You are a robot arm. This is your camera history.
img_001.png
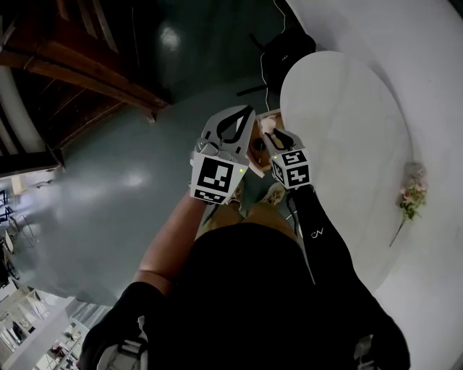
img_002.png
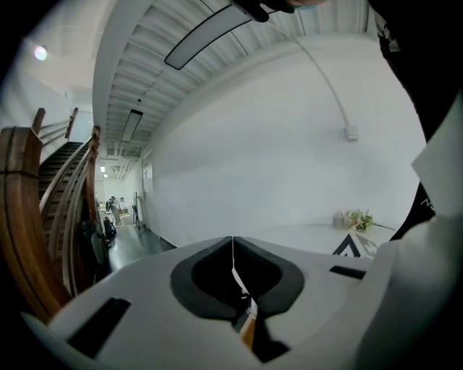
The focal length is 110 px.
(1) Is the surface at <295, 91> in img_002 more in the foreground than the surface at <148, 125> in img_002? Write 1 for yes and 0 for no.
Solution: 1
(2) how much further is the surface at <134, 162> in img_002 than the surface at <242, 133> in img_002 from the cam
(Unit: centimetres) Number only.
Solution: 222.1
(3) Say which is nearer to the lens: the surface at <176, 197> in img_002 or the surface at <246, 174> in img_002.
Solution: surface at <246, 174> in img_002
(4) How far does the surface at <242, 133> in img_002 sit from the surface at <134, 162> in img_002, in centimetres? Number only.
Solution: 418.4
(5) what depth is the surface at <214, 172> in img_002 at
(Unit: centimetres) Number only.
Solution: 108.1
